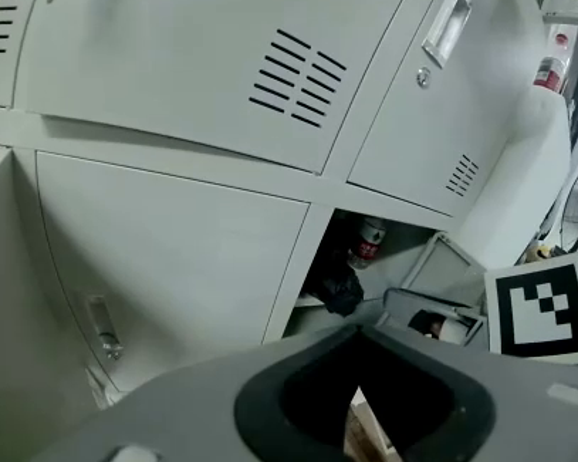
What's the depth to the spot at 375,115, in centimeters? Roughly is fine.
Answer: 18 cm
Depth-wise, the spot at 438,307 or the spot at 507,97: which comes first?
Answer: the spot at 438,307
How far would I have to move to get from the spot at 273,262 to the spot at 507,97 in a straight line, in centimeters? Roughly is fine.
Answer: 43 cm
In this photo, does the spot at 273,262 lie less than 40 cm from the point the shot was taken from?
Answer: yes
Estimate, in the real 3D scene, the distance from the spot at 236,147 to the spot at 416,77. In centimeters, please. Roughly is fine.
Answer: 19 cm
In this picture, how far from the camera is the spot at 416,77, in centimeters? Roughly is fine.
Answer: 16 cm
